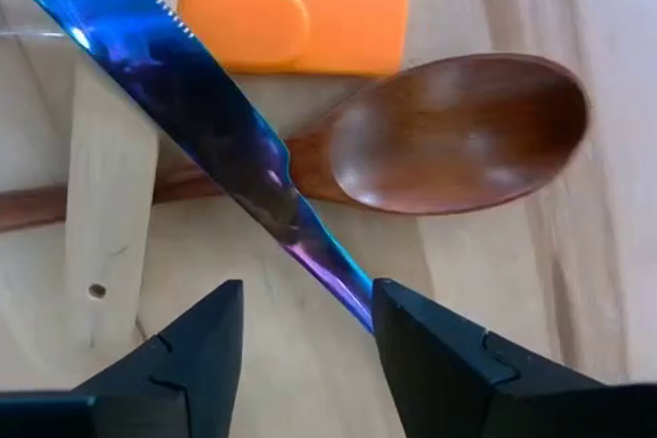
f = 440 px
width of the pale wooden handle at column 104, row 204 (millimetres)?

Around 24 millimetres.

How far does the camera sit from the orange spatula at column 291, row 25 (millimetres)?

Around 107 millimetres.

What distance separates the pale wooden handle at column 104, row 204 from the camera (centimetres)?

Around 12.2 centimetres.

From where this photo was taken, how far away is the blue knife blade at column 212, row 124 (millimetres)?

Around 109 millimetres.

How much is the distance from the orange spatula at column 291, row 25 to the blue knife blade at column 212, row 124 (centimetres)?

Around 3.1 centimetres.

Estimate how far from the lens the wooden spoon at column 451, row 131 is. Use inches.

Around 4.4 inches.

